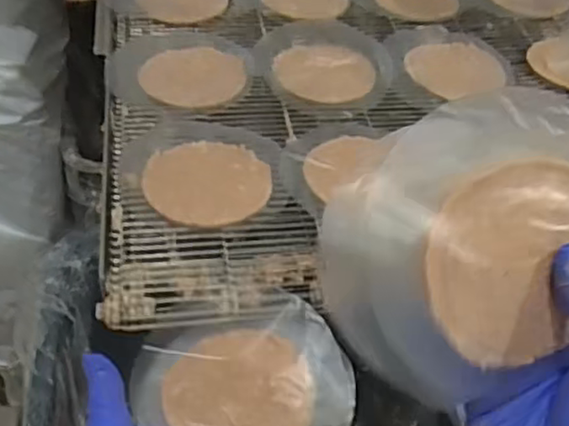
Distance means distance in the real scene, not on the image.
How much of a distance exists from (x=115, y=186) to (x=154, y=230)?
5.2cm

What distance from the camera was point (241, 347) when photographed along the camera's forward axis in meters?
0.389

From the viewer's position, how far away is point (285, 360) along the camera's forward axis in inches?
15.02

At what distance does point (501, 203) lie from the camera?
0.257m

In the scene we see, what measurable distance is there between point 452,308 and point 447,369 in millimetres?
25

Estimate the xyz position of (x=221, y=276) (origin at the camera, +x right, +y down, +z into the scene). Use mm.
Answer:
(-40, 41, 410)

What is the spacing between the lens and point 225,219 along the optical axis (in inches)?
17.05

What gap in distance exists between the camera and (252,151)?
1.578ft

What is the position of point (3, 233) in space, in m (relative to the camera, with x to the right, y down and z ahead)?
(-0.360, 0.026, 0.826)

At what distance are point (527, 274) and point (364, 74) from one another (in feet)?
1.104

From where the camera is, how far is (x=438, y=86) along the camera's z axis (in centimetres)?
56.6

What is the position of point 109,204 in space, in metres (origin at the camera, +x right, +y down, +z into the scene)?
(-0.120, -0.005, 0.441)

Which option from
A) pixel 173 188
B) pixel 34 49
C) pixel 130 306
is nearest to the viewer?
pixel 130 306

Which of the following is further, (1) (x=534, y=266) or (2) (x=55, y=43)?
(2) (x=55, y=43)

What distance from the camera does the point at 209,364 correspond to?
1.255 ft

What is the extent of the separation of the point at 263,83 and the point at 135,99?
0.106 meters

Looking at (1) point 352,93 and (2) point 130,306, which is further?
(1) point 352,93

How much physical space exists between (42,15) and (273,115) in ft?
1.196

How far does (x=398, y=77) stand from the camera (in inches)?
22.48

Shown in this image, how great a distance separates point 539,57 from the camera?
23.80 inches

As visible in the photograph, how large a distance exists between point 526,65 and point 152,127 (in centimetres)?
34.7

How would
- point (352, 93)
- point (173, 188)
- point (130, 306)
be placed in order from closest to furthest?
point (130, 306)
point (173, 188)
point (352, 93)

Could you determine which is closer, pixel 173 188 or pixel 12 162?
pixel 173 188
